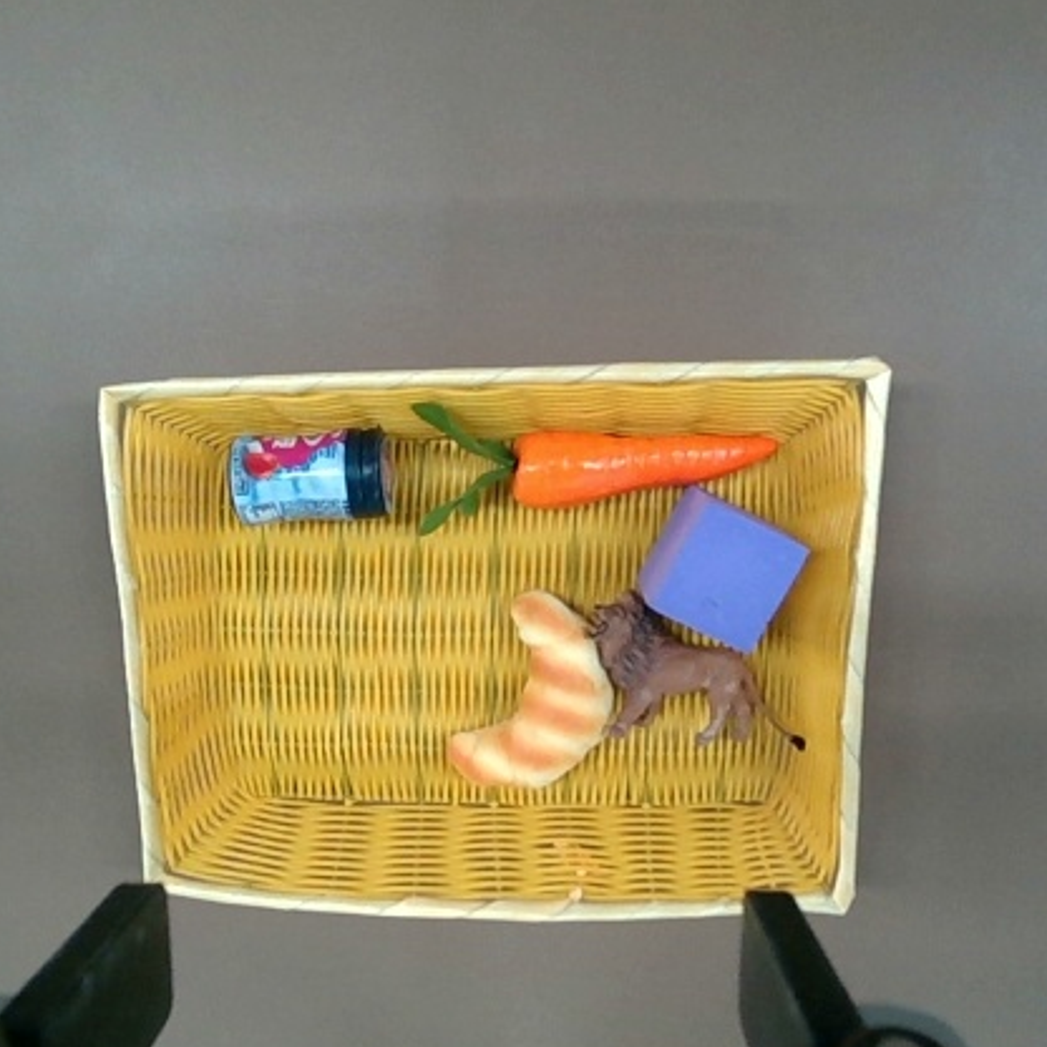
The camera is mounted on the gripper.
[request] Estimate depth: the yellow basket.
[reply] About 569 millimetres.
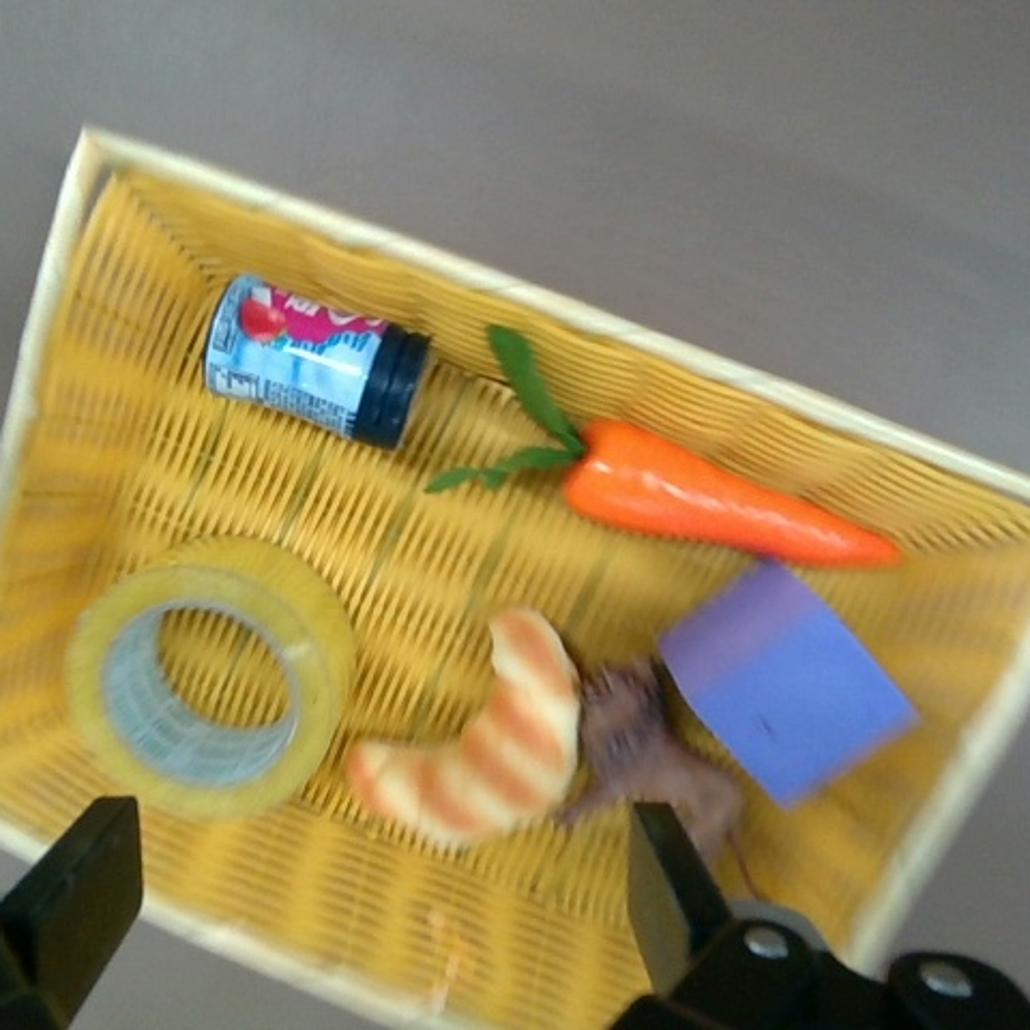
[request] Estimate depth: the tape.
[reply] About 359 millimetres.
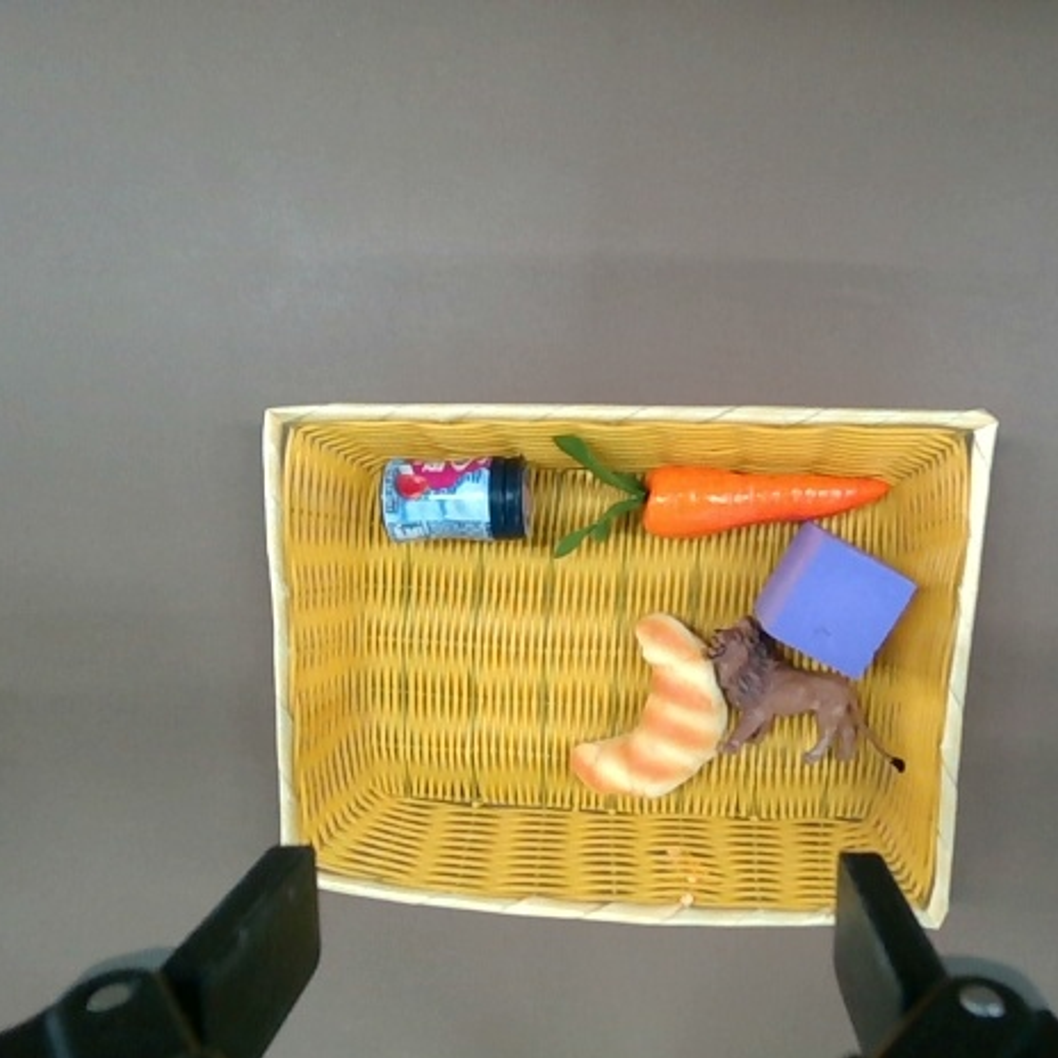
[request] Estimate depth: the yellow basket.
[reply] About 553 millimetres.
